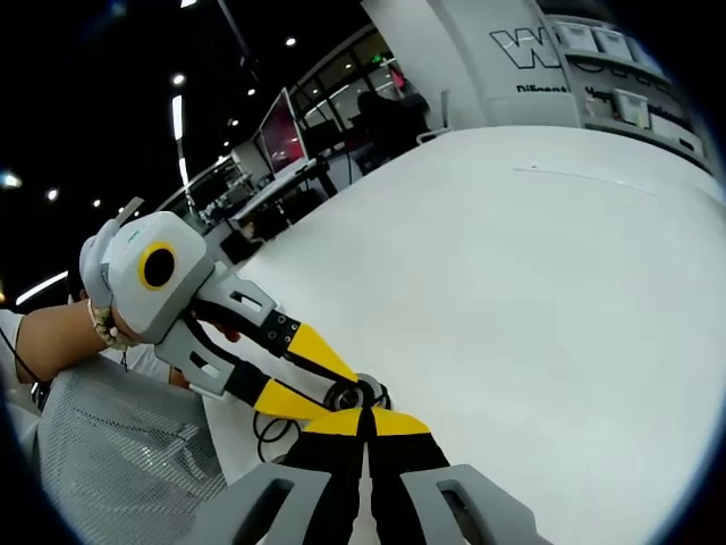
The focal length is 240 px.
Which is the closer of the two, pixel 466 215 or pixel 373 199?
pixel 466 215

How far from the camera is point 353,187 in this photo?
0.63m

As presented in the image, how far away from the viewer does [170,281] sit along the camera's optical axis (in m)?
0.10

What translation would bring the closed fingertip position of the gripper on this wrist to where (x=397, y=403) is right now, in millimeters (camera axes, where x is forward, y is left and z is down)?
(15, -16, 12)

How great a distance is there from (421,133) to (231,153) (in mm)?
4199

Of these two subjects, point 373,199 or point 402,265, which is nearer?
point 402,265

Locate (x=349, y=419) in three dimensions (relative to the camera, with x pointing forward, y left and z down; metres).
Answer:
(0.091, 0.007, 0.055)

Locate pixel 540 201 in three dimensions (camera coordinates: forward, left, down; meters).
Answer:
(0.232, -0.223, -0.111)

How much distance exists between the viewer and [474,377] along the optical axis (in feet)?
0.43

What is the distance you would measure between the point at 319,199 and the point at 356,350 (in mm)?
2341

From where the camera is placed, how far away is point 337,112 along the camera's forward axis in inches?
111.45

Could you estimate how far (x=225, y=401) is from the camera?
202mm

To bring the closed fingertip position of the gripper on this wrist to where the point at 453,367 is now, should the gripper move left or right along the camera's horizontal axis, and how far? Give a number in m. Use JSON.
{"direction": "right", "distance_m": 0.053}

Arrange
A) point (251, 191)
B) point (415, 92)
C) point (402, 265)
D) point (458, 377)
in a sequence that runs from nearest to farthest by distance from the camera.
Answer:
point (458, 377), point (402, 265), point (415, 92), point (251, 191)

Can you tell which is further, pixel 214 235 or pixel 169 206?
pixel 169 206

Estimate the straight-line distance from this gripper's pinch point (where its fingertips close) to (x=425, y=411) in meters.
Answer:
0.03

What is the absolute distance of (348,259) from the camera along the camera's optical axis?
0.31 metres

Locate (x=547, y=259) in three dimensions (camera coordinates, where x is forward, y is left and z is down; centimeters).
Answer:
(16.8, -16.1, -2.6)

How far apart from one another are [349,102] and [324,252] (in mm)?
3558

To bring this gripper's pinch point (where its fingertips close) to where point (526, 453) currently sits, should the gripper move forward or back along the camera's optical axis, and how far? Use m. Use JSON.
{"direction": "back", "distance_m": 0.044}

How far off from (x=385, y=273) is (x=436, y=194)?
0.20 meters

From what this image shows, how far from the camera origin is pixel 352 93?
2580mm

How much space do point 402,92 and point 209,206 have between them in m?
2.99

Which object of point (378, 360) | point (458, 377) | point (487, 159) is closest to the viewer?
point (458, 377)

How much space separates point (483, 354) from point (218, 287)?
18.0cm

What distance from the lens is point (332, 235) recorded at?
0.40 meters

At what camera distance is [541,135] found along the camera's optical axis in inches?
18.21
